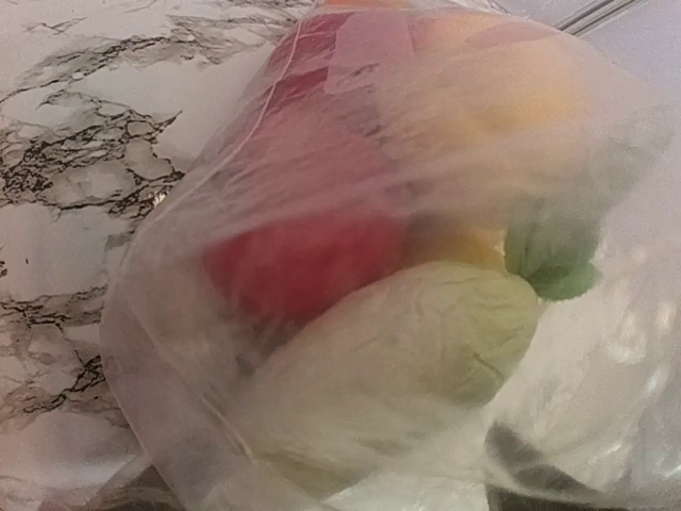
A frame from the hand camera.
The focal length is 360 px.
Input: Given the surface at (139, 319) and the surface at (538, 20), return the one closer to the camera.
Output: the surface at (139, 319)
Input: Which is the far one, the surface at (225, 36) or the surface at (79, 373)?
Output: the surface at (225, 36)
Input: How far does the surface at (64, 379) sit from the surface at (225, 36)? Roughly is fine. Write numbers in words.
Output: nineteen centimetres
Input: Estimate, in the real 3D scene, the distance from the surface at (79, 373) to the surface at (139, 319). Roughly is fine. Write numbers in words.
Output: four centimetres
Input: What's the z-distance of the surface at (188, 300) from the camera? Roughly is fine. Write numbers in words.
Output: thirteen centimetres
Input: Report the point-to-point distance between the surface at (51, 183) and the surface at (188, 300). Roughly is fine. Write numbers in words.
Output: eight centimetres
